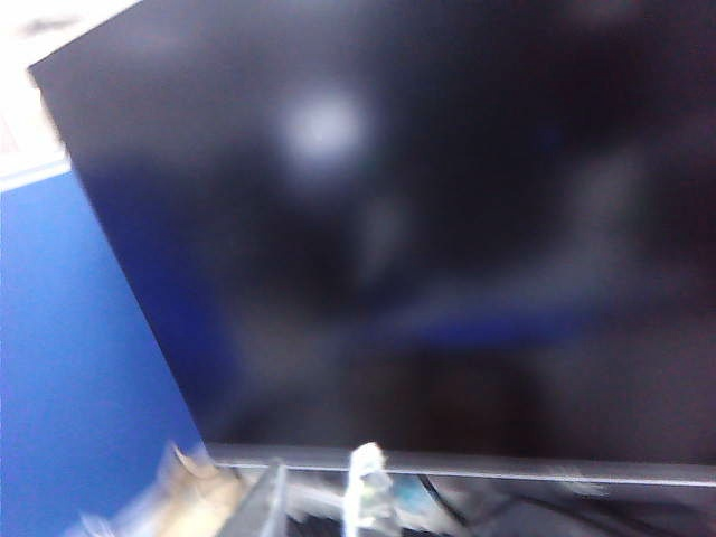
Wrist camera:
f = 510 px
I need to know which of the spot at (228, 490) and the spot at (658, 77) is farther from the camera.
spot at (228, 490)
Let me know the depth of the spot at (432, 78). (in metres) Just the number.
0.250
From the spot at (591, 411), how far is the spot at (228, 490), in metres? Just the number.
0.431
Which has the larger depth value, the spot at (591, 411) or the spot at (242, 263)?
spot at (242, 263)
